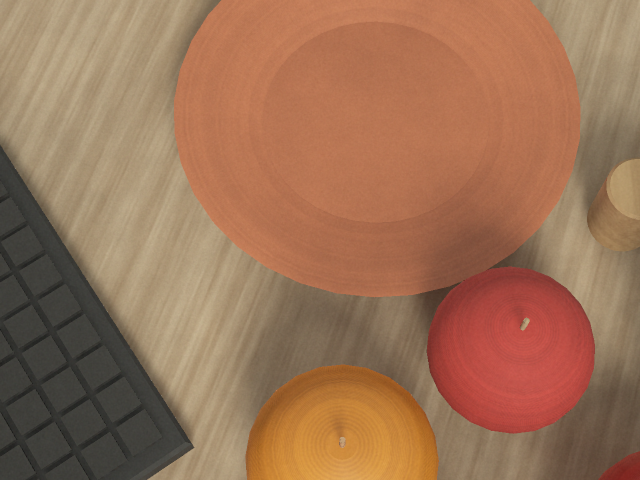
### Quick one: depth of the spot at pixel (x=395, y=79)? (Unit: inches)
22.3

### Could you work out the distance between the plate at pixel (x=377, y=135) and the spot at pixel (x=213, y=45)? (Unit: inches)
4.0

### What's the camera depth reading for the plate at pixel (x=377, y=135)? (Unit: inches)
21.8

